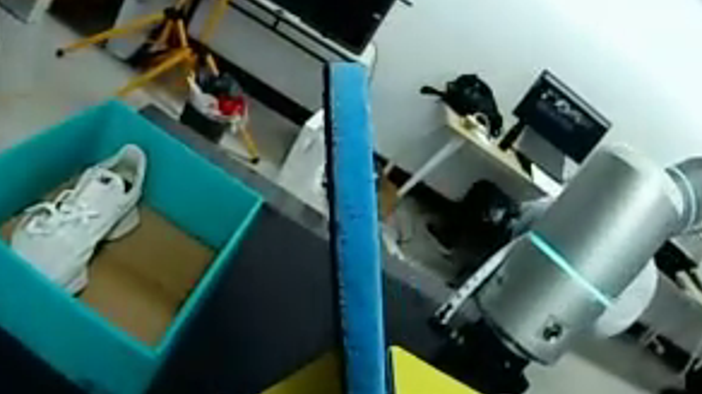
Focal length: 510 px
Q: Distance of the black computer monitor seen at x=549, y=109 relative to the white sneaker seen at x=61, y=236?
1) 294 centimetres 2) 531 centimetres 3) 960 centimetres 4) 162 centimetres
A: 1) 294 centimetres
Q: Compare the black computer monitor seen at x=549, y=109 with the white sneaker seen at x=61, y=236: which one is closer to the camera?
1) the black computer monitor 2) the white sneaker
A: 2) the white sneaker
